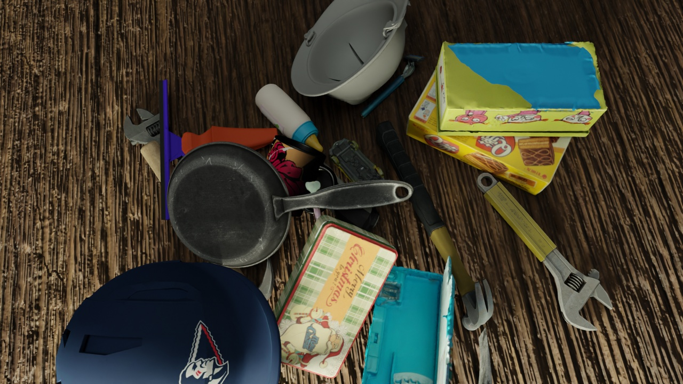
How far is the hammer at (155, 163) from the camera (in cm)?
76.5
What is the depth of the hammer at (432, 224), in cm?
71.6
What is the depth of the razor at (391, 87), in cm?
82.7
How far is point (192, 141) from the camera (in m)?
0.761
